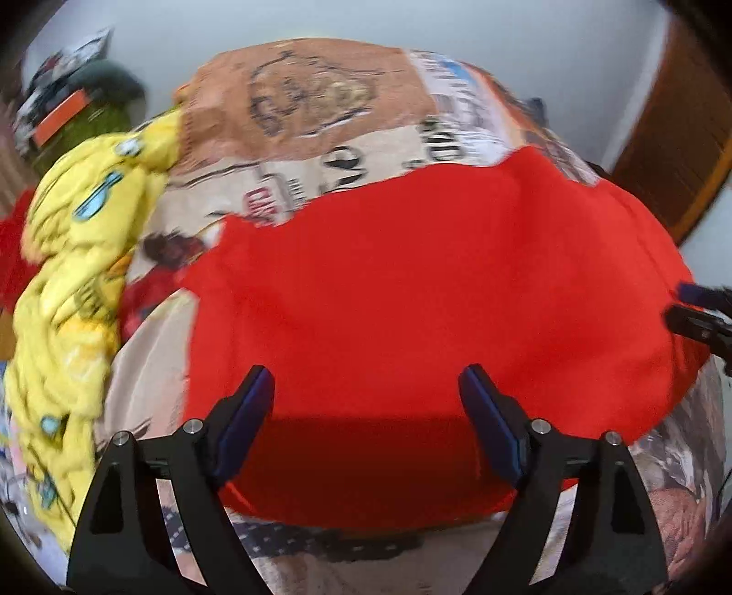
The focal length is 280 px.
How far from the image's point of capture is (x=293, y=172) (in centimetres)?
36.0

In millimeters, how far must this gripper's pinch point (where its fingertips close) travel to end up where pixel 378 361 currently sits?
14

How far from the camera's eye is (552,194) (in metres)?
0.163

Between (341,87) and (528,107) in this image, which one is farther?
(528,107)

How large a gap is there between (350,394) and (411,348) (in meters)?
0.040

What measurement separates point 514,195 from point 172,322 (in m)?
0.302

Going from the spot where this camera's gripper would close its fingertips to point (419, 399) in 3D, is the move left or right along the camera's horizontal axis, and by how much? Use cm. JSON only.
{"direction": "right", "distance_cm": 2.6}

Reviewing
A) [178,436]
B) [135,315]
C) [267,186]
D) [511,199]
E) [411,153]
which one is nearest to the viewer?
[178,436]

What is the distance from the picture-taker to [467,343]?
14.0cm

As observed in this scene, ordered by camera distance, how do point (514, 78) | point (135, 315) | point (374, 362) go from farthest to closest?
point (514, 78)
point (135, 315)
point (374, 362)

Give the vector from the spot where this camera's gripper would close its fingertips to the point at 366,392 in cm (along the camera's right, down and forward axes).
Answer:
(0.1, 1.4, 0.3)

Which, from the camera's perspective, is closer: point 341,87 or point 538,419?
point 538,419

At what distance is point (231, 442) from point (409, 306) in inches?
4.60

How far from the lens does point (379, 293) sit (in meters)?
0.166

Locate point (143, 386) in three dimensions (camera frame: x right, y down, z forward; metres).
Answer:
(-0.186, 0.077, 0.170)

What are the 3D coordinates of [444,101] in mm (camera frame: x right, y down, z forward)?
(117, -286, 333)

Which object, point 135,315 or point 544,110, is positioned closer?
point 135,315

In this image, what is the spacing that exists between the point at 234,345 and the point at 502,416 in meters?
0.146

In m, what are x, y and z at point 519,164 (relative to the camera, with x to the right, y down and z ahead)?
(0.126, -0.107, 0.188)

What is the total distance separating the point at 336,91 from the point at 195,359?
1.456 feet

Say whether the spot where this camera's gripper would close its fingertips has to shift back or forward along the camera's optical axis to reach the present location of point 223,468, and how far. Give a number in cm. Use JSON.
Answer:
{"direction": "back", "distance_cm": 7.1}

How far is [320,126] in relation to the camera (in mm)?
379

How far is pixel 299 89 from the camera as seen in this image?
0.352 m

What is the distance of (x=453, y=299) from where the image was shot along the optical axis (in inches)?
6.12

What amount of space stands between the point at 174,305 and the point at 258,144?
10.48 inches

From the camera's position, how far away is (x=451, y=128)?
0.939ft

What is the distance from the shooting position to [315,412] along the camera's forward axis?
0.427ft
